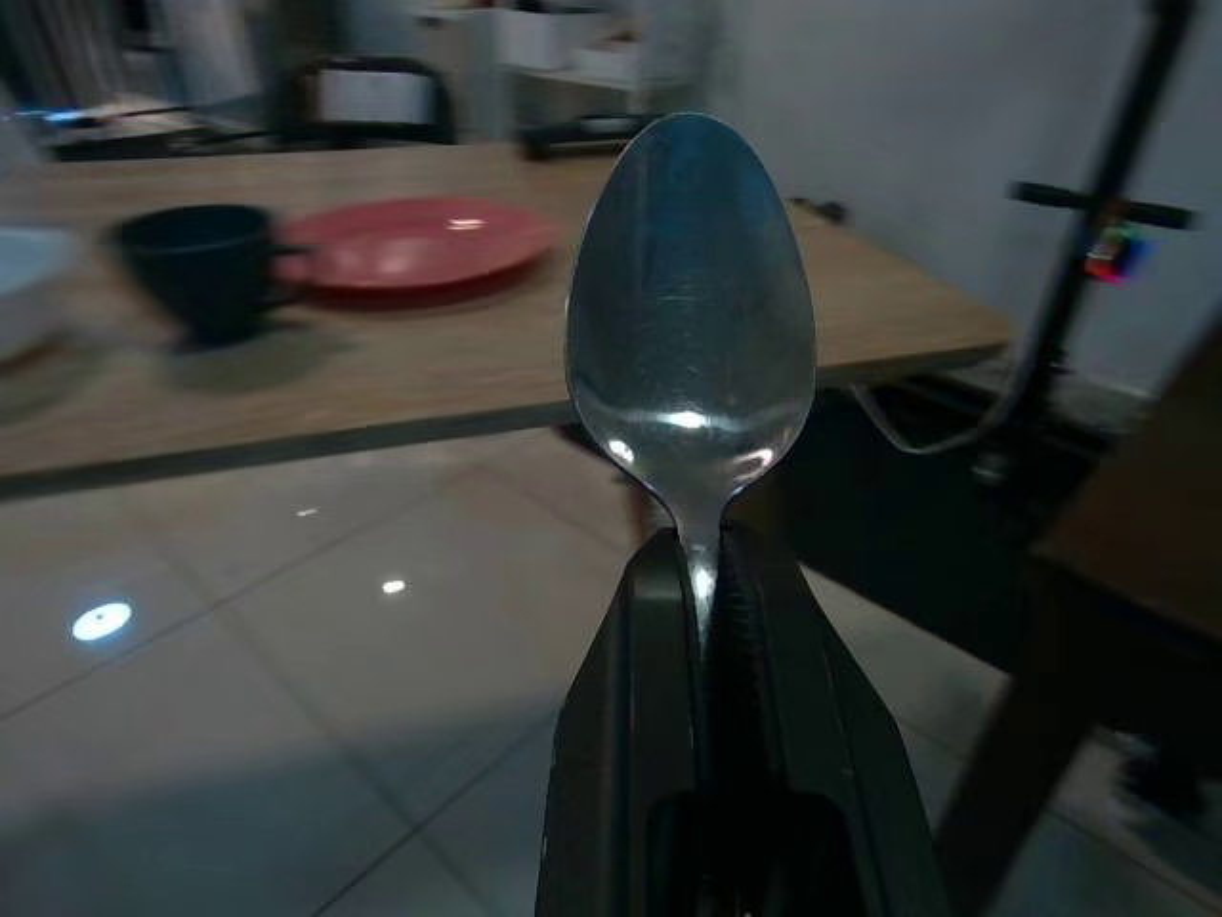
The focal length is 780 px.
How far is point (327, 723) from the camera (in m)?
1.015
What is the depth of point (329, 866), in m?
0.861
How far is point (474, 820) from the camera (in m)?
0.905
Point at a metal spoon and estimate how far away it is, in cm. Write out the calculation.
Location: (690, 297)
Edge pixels: (568, 381), (812, 381)
Size in pixels = 812 - 568 = 244 px
Real size ≈ 3.9 cm
Depth = focal length · real size / size in pixels = 780 · 3.9 / 244 = 12.5 cm
